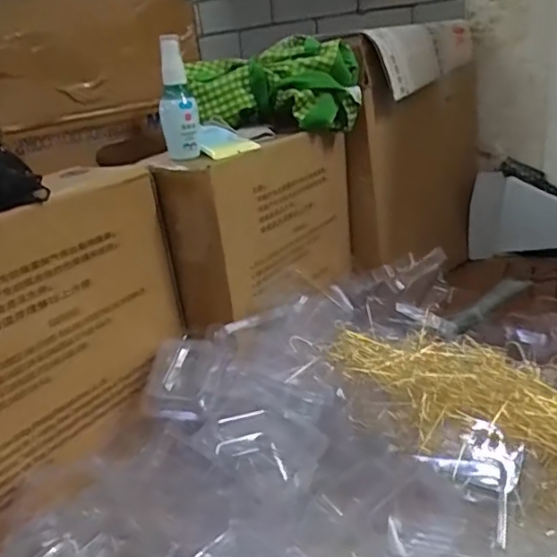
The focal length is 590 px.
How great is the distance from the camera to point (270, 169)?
26.20 inches

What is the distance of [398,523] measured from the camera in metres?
0.466

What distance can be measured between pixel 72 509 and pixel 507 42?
93.8cm

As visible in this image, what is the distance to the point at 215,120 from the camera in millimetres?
704

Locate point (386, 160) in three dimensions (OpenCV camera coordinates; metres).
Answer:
(0.149, -0.162, 0.819)

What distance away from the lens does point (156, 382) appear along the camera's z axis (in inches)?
23.81

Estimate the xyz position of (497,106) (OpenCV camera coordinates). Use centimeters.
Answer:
(37.3, -29.4, 101.3)

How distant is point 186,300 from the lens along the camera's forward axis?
0.665 metres

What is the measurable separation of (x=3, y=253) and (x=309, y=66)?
0.414m

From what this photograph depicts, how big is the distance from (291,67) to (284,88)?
0.033m

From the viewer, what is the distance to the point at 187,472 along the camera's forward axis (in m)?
0.526

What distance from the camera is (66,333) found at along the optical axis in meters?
0.540

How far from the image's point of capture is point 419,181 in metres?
0.905

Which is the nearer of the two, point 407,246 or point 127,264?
point 127,264

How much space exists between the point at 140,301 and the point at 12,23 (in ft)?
1.282

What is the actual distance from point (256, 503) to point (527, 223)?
736mm

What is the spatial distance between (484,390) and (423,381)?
0.155 ft

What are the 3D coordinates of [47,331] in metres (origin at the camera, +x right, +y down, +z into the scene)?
(-0.203, 0.047, 0.521)

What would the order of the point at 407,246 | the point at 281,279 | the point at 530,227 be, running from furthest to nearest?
the point at 530,227 > the point at 407,246 > the point at 281,279

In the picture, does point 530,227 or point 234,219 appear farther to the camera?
point 530,227

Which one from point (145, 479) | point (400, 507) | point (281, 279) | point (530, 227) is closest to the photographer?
point (400, 507)

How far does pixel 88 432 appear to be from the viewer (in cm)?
57.1

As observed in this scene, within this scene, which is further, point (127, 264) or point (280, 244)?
point (280, 244)
